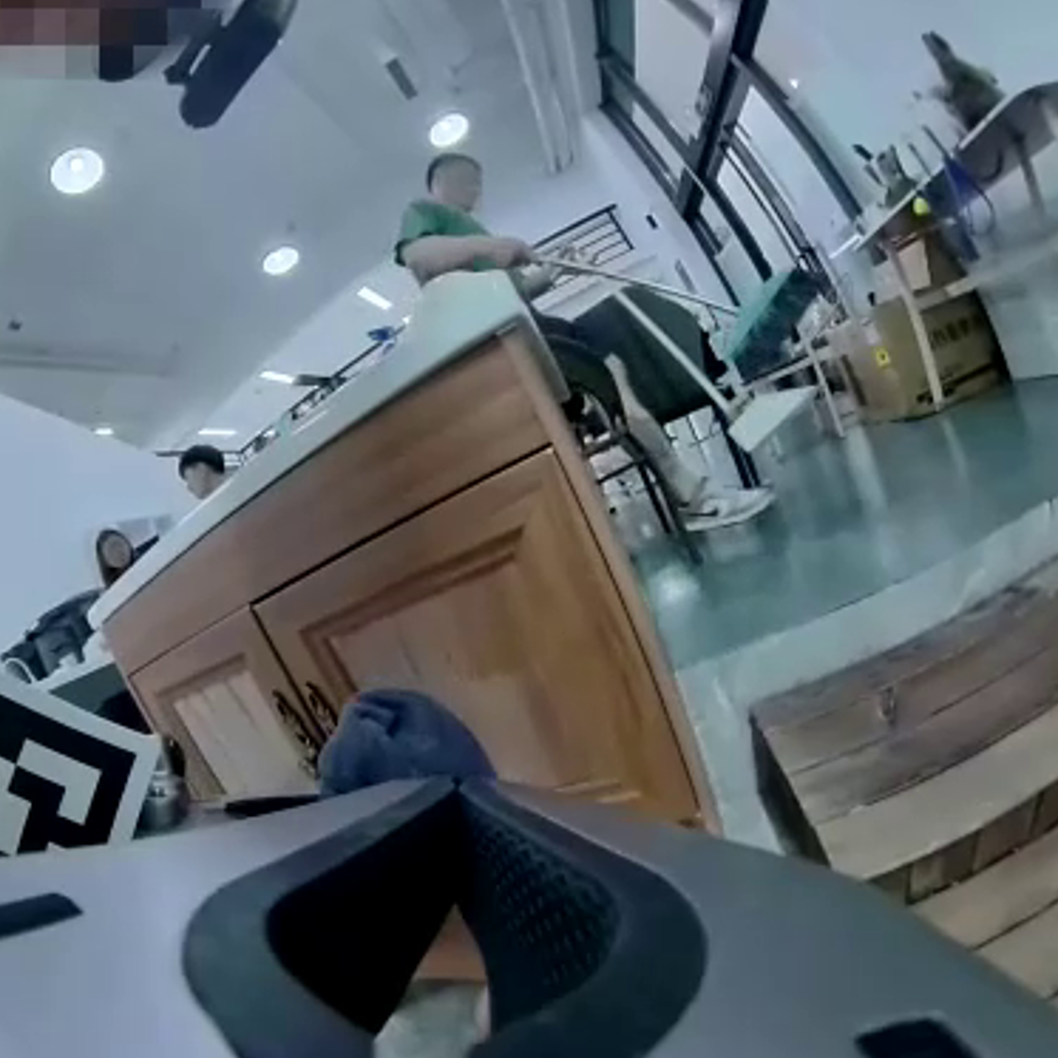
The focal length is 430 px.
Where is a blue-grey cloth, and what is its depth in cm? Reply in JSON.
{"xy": [395, 733], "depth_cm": 18.7}
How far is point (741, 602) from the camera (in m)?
0.739
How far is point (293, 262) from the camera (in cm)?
470.2
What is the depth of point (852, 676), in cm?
52.0
